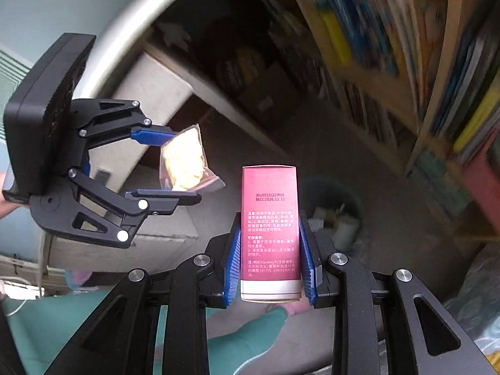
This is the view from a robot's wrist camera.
**Question:** Estimate how far from the lens the pink box at (270, 208) is. In millimeters, please.
**Answer:** The photo places the pink box at (270, 208) at a depth of 103 millimeters.

**Question:** How wide does the pink box at (270, 208) measure? In millimeters, please.
**Answer:** Measured across, the pink box at (270, 208) comes to 27 millimeters.

